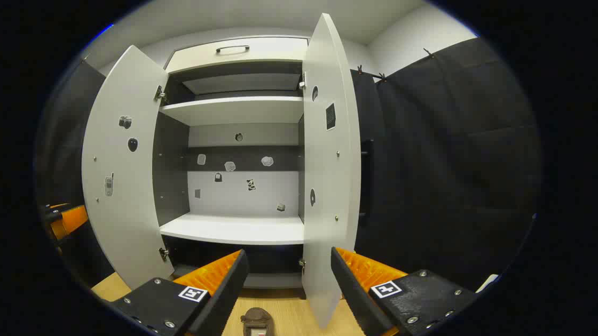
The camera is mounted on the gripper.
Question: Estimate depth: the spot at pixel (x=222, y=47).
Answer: 19.3 in.

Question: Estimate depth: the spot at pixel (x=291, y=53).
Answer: 21.2 in.

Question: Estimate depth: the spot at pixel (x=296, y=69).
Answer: 23.5 in.

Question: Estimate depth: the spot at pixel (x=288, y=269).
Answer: 21.0 in.

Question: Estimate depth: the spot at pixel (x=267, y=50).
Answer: 20.6 in.

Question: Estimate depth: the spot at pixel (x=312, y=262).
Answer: 14.0 in.

